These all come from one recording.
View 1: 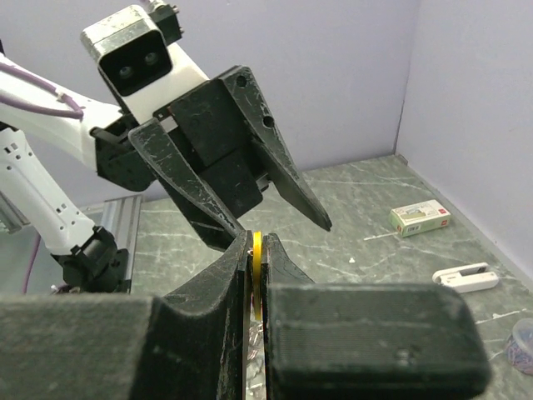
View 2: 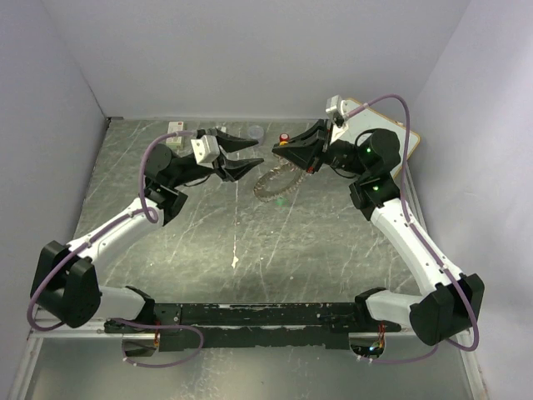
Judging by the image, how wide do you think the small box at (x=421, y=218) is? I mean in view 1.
6.2 cm

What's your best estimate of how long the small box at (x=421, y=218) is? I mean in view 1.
11.9 cm

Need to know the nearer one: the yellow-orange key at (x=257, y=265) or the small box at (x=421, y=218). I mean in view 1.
the yellow-orange key

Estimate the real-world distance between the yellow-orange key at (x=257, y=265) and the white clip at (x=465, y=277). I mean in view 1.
59.4 cm

